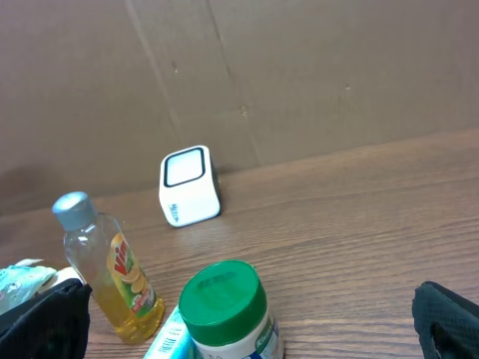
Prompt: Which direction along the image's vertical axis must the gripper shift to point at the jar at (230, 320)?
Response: down

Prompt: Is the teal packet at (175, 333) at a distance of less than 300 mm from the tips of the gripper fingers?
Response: yep

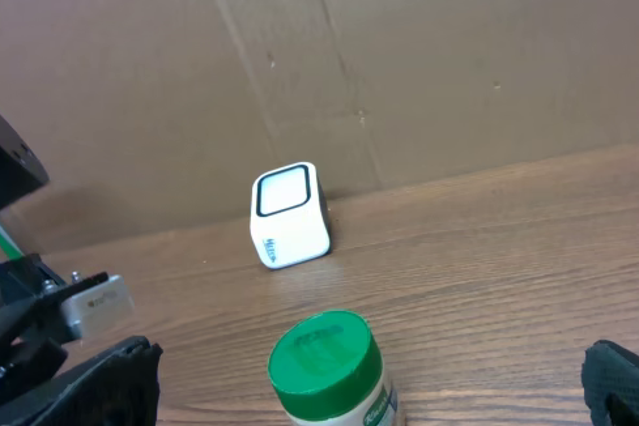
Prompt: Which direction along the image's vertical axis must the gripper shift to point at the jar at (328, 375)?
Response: down

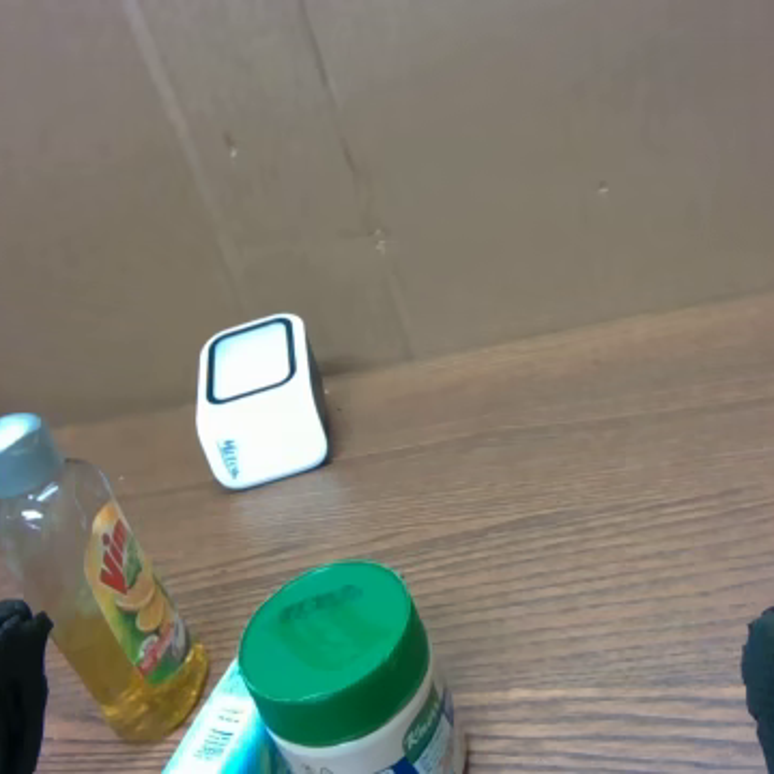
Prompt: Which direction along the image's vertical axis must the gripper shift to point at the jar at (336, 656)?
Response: down

